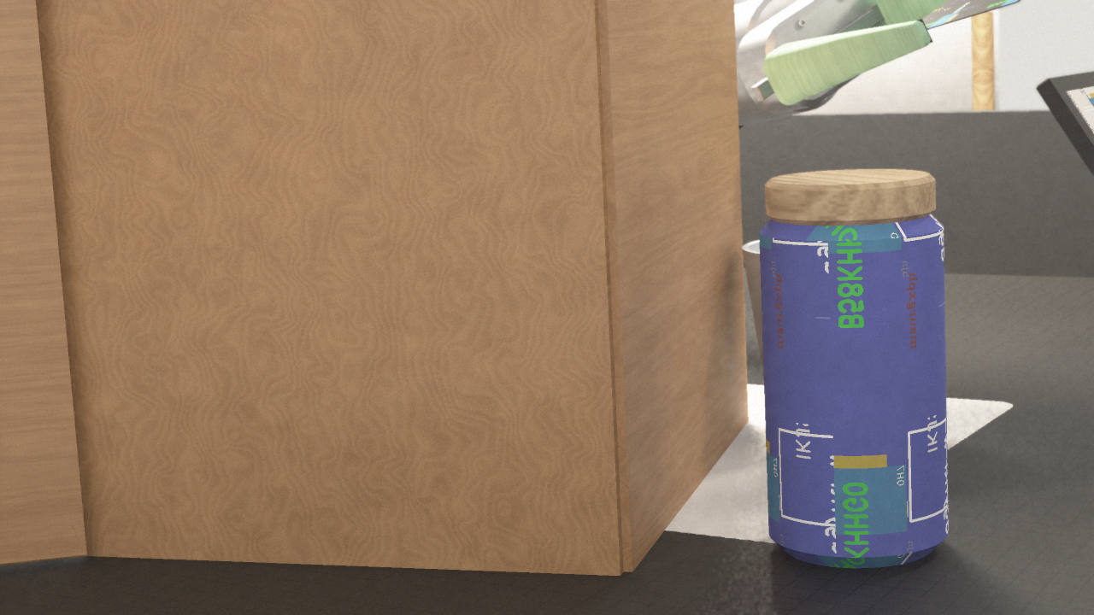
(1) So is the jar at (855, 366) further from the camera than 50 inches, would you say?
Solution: Nope
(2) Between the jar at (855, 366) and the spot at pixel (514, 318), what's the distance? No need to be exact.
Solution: 5 inches
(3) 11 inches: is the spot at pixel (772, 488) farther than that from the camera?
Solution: Yep
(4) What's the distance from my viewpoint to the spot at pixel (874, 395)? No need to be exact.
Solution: 27 inches
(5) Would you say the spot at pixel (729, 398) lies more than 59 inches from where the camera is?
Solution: Nope
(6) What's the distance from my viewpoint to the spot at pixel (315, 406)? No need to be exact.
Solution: 28 inches
